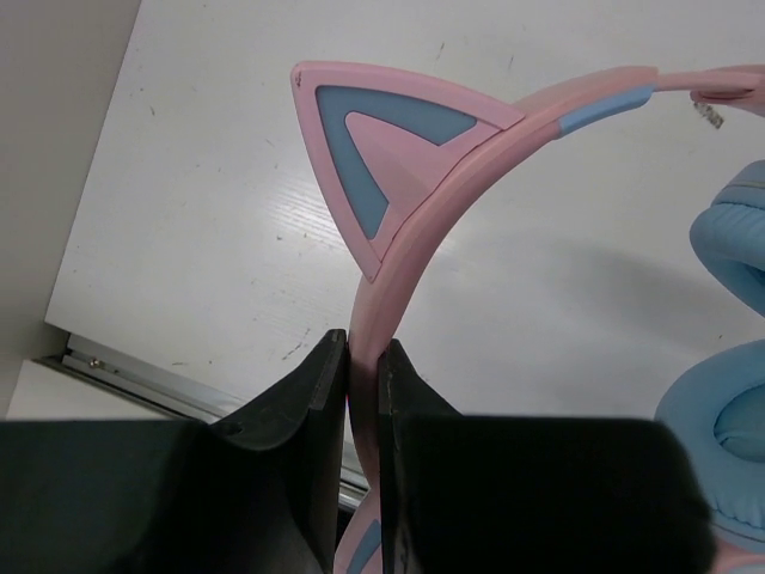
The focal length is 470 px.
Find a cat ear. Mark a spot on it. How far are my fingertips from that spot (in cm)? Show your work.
Where the fingertips would meet: pixel (363, 344), depth ≈ 14.9 cm
Cat ear: pixel (386, 132), depth ≈ 11.3 cm
Forward = object depth − fingertip depth = 11.3 − 14.9 = -3.6 cm
Right of the fingertips ≈ 0.7 cm
Down from the fingertips ≈ -5.5 cm
Straight-line distance = √(forward² + right² + down²) = √((-3.6)² + 0.7² + (-5.5)²) = 6.6 cm
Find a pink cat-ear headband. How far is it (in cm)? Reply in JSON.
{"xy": [408, 146], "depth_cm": 11.3}
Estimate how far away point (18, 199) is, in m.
0.41
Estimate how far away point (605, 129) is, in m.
0.41
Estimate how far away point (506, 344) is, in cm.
42.3
